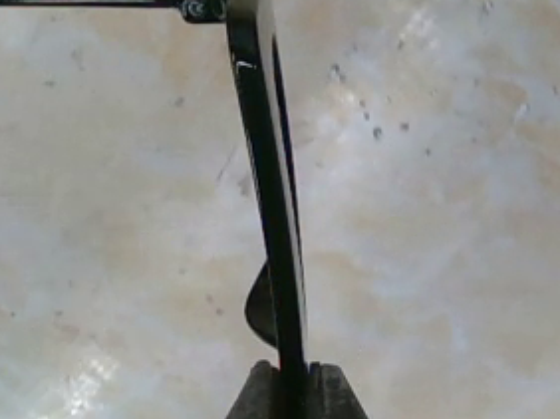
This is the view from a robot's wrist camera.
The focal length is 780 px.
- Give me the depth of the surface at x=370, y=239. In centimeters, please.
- Approximately 23.2cm
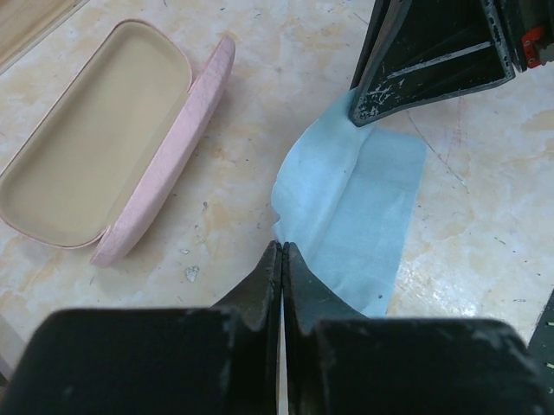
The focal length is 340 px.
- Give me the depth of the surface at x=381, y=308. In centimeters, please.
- Approximately 17.8cm
